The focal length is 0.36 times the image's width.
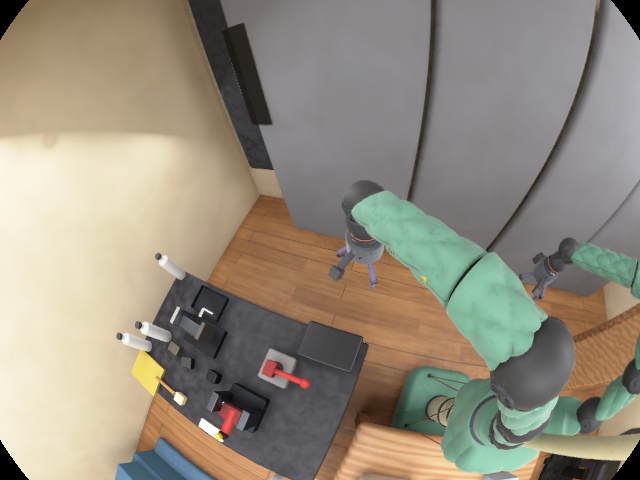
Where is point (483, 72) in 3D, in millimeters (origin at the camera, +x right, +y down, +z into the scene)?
(637, -653, 549)

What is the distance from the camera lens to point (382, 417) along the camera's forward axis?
1150 mm

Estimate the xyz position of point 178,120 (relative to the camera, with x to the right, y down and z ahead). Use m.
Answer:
(-0.976, -0.824, 1.206)

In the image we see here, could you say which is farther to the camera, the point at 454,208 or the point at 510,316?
the point at 454,208

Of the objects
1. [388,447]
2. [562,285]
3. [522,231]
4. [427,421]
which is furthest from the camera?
[562,285]

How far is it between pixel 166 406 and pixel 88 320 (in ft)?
3.40

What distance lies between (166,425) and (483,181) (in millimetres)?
2882

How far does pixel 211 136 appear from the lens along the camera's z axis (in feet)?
5.07

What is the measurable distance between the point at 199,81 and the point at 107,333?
188.2 cm

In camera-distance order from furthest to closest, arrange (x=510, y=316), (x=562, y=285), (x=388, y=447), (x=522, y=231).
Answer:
1. (x=562, y=285)
2. (x=522, y=231)
3. (x=388, y=447)
4. (x=510, y=316)

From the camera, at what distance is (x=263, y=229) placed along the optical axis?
7.059 ft

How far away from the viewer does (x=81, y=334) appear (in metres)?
0.75

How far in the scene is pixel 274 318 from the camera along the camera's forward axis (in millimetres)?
912

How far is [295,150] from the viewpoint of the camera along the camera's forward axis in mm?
1263

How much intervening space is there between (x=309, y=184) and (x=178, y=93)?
1153 millimetres

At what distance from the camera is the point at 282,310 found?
1683mm

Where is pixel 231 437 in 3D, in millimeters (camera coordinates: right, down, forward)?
(-359, 801, 626)

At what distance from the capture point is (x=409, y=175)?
112.2 centimetres

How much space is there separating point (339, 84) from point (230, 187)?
57.07 inches

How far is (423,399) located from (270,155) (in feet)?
5.89

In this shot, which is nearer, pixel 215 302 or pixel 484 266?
pixel 484 266

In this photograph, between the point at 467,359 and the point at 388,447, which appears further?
the point at 467,359

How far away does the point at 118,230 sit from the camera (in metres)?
1.00
